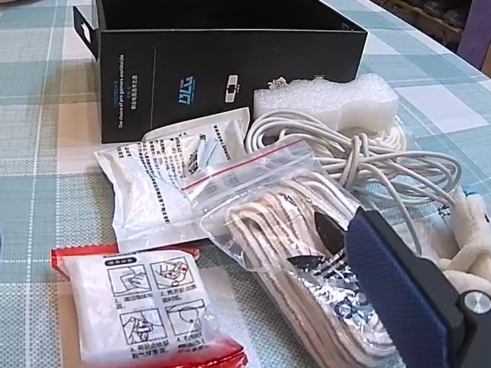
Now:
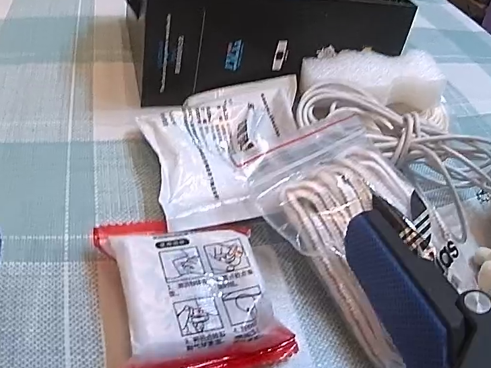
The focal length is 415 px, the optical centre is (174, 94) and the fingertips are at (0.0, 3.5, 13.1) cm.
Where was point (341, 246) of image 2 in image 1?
[287, 262]
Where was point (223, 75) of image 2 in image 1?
[178, 110]
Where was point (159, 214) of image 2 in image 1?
[112, 238]
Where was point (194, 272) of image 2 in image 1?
[140, 287]
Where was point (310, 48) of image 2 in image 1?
[261, 80]
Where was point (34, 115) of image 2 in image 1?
[3, 152]
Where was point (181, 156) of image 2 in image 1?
[134, 184]
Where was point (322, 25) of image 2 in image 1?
[273, 58]
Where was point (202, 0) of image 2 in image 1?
[153, 39]
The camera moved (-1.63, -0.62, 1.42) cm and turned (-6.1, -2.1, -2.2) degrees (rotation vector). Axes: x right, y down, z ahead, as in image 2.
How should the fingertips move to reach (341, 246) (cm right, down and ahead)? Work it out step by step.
Match in image 1: (287, 262)
Lens distortion: too large to triangulate
Depth by eye ≈ 14.1 cm
Right of the camera ≈ 6.3 cm
Down from the camera ≈ 5.8 cm
Offset = (right, down, depth) − fingertips = (6.3, 5.8, 14.1) − (0.0, 3.5, 13.1) = (6.3, 2.3, 1.0) cm
Between the fingers? no
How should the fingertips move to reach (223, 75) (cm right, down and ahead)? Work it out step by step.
Match in image 1: (178, 110)
Lens distortion: small
With the camera's turn undone = (178, 110) rotated by (6.1, 2.1, 2.2) degrees = (193, 66)
Parallax in x = 193 − 223 = -30 px
Pixels from centre = 193 − 174 = 19 px
Depth = (focal length × move right − pixels from centre × move ahead) ÷ parallax = (415 × (-1.63) − 19 × 1.42) ÷ (-30) = (-676.45 − 26.98) ÷ (-30) = -703.43 ÷ (-30) = 23.4 cm
Right of the camera = (x − centre x) × depth ÷ focal length = (223 − 174) × 23.4 ÷ 415 = 2.8 cm
Down from the camera = (y − centre y) × depth ÷ focal length = (75 − 94) × 23.4 ÷ 415 = -1.1 cm
Offset = (right, down, depth) − fingertips = (2.8, -1.1, 23.4) − (0.0, 3.5, 13.1) = (2.8, -4.6, 10.3) cm
Between the fingers? no
